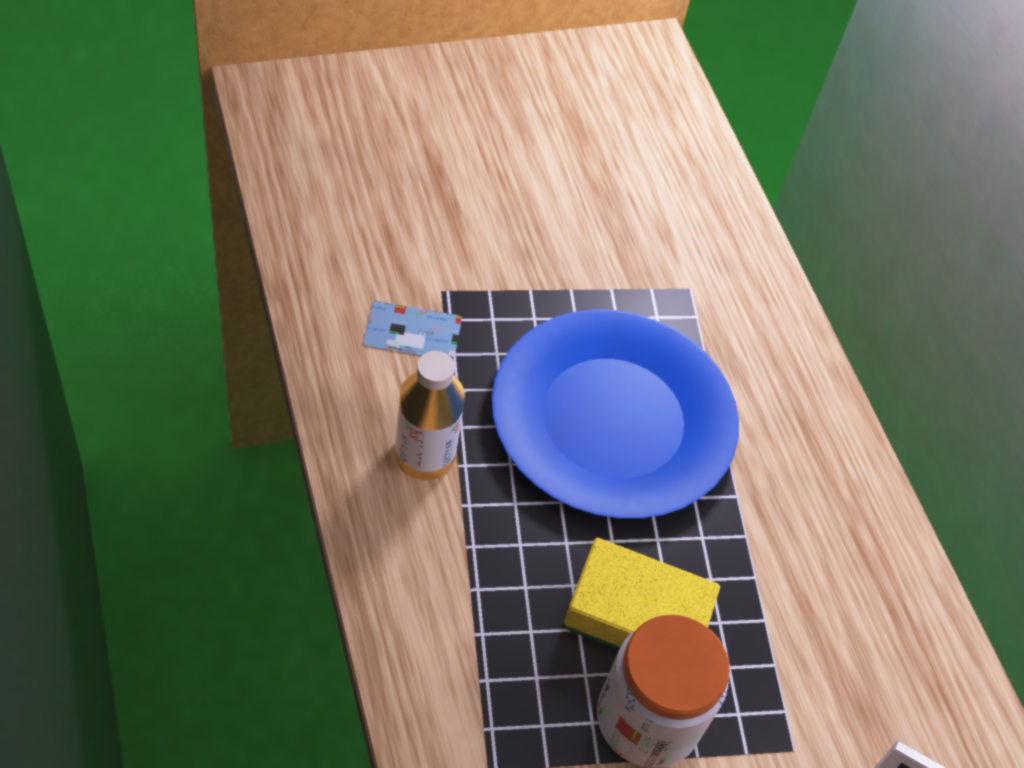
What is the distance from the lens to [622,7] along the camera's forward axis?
5.200 feet

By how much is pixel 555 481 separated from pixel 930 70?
28.41 inches

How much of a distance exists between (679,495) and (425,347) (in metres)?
0.276

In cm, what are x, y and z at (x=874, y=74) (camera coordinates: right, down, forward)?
(44.3, -37.8, 170.4)

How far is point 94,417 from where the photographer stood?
6.934 feet

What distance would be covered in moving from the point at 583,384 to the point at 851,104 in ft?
2.262

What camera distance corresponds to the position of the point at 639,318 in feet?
4.389

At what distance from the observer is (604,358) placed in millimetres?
1322

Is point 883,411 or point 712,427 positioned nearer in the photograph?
point 712,427

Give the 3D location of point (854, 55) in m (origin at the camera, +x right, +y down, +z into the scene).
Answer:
(0.428, -0.410, 1.741)

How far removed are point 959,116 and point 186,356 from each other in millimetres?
1226

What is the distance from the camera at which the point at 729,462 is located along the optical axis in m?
1.255

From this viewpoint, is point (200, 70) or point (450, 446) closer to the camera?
point (450, 446)

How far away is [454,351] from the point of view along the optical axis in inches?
51.56

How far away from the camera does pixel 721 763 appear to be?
111.1 cm

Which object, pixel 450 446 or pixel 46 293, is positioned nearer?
pixel 450 446

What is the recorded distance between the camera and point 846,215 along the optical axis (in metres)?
1.825

